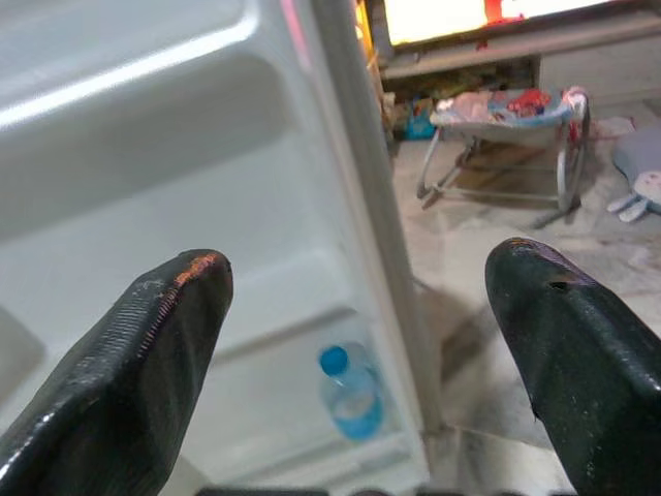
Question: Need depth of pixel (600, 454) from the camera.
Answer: About 6.5 centimeters.

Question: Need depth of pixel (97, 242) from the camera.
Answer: About 32.1 centimeters.

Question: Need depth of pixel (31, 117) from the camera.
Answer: About 23.4 centimeters.

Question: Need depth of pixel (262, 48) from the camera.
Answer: About 22.8 centimeters.

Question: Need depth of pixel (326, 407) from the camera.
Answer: About 46.3 centimeters.

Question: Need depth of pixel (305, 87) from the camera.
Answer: About 21.8 centimeters.

